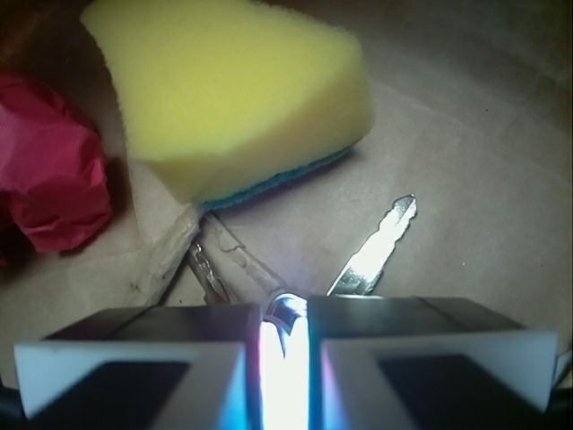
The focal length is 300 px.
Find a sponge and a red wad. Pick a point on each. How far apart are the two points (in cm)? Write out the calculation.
Sponge: pixel (234, 90), depth ≈ 5.1 cm
Red wad: pixel (49, 171), depth ≈ 6.1 cm
Difference across the image ≈ 4.3 cm
Depth difference = 6.1 - 5.1 = 1.0 cm
Straight-line distance = √(difference across the image² + depth difference²) = √(4.3² + 1.0²) = 4.4 cm
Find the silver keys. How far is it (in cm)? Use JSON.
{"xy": [377, 246], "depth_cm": 7.7}
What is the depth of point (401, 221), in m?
0.077
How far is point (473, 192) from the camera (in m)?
0.075
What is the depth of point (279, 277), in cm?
7.9
